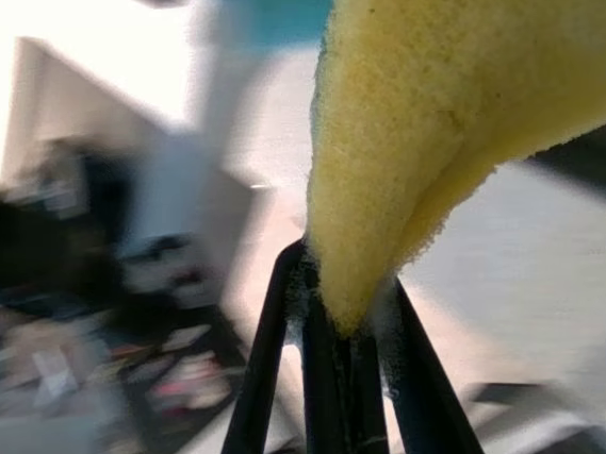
**Question:** Is it the point at (339, 379) or the point at (482, 301) that's farther from the camera? Answer in a sentence.
**Answer:** Between the point at (482, 301) and the point at (339, 379), the one that lies farther from the camera is the point at (482, 301).

**Question:** In this picture, how far from the camera is the point at (595, 368)? (in millimetres) Answer in a sentence.
**Answer:** Looking through the camera, the point at (595, 368) is about 356mm away.

**Question:** Is the point at (443, 257) nearer than 200mm to the camera or not? Write 1 for yes and 0 for no.
**Answer:** 0

**Question:** From the camera, how far is the point at (142, 52)? (in millimetres) Tell me briefly.
**Answer:** The point at (142, 52) appears at a camera distance of 747mm.

**Question:** How far does the camera sit from the point at (217, 332)? (in millimetres) Tell me briefly.
**Answer:** The point at (217, 332) sits 653mm from the camera.

